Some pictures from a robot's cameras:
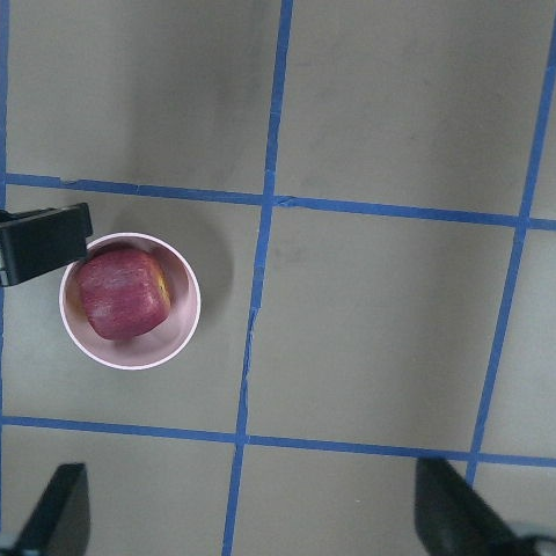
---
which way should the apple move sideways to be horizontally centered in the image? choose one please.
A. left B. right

B

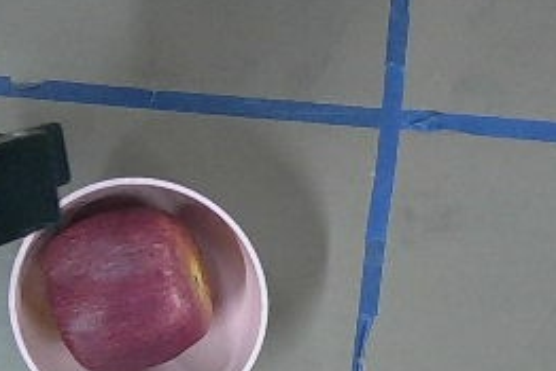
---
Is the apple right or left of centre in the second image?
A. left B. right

A

